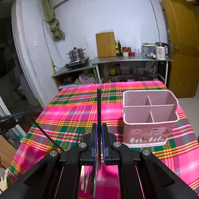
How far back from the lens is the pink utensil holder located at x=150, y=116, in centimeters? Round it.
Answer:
22 centimeters
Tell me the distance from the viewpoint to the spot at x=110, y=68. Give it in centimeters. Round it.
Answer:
152 centimeters
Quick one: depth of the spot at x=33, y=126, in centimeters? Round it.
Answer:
40 centimeters
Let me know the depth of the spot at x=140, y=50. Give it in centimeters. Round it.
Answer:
135 centimeters
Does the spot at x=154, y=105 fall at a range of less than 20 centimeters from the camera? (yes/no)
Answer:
no
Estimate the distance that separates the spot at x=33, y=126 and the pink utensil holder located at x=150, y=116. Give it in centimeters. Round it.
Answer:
53 centimeters
